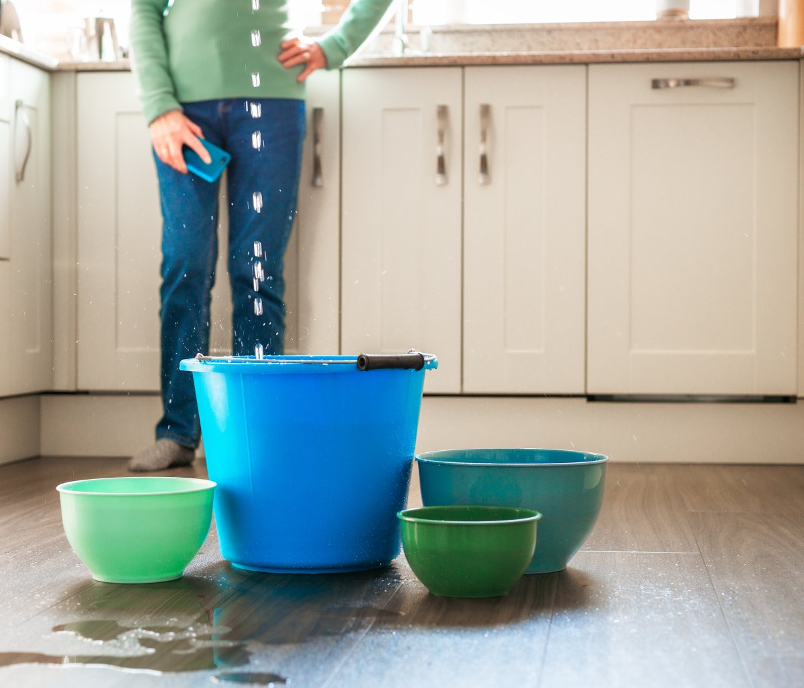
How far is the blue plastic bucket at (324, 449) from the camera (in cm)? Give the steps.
Endpoints: (180, 365), (437, 365)
Physical size ≈ 30.3 cm
Apparent size = 437 - 180 = 257 px
Focal length ≈ 1060 px
Depth = focal length * physical size / apparent size = 1060 * 30.3 / 257 = 125.0 cm
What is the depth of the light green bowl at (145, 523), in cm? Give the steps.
Endpoints: (62, 521), (211, 521)
Physical size ≈ 16.9 cm
Apparent size = 211 - 62 = 149 px
Depth = focal length * physical size / apparent size = 1060 * 16.9 / 149 = 120.2 cm
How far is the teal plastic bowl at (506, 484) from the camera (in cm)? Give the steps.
Endpoints: (421, 499), (602, 505)
Physical size ≈ 21.3 cm
Apparent size = sqrt((602 - 421)^2 + (505 - 499)^2) = 181 px
Depth = focal length * physical size / apparent size = 1060 * 21.3 / 181 = 124.7 cm
